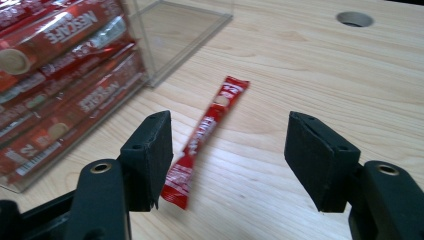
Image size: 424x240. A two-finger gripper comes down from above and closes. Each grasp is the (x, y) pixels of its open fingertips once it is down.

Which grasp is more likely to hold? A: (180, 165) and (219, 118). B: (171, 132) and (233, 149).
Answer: B

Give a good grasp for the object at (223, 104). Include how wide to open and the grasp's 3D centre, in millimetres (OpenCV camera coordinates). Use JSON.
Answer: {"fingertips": [[189, 122], [226, 133]], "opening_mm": 36, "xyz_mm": [-3, 7, 193]}

